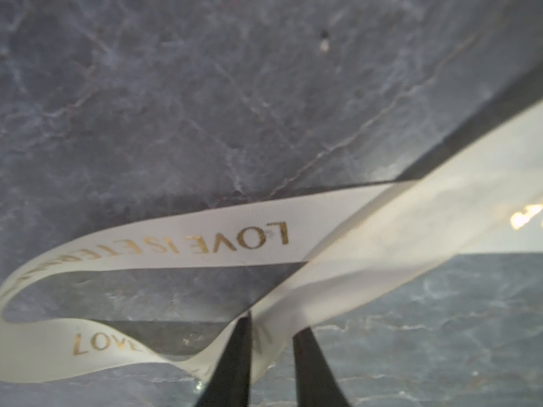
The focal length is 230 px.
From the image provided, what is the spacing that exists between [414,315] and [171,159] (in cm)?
10.1

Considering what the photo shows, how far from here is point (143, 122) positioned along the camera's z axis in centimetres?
6.2

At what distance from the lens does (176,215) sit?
7.6 cm

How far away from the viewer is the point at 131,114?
61mm

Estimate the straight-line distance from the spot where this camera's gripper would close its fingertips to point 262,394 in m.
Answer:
0.069

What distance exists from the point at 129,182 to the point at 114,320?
0.262 ft

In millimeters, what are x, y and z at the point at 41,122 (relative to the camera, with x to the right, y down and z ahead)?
(-66, -22, 64)

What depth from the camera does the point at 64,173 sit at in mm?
72

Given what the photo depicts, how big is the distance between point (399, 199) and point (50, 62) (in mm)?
98

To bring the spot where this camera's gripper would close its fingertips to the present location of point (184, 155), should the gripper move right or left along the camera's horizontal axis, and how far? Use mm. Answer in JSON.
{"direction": "left", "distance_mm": 23}

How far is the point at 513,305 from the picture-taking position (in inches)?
3.21

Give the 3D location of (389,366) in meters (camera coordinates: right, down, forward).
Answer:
(0.054, 0.071, 0.108)

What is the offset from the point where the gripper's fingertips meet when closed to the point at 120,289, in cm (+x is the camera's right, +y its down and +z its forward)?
(-6.3, -1.5, 0.5)

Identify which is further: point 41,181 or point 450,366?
point 450,366

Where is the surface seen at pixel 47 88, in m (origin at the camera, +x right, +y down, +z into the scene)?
(-0.060, -0.029, 0.059)

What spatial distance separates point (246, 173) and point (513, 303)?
0.331 ft

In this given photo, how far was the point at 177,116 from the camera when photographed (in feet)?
0.196

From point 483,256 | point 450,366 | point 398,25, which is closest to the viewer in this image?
point 398,25

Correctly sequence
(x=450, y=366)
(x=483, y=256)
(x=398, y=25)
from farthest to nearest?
(x=450, y=366), (x=483, y=256), (x=398, y=25)

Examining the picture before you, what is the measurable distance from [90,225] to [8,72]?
4.7 centimetres

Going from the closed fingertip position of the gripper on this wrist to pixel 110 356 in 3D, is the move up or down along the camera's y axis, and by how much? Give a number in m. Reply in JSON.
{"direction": "down", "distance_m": 0.025}

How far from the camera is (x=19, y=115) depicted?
6.4 cm

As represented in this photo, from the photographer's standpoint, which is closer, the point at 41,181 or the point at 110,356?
the point at 41,181

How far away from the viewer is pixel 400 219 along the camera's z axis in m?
0.068

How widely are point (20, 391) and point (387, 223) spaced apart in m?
0.285

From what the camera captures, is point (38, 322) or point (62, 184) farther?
point (38, 322)

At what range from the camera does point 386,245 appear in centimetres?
7.3
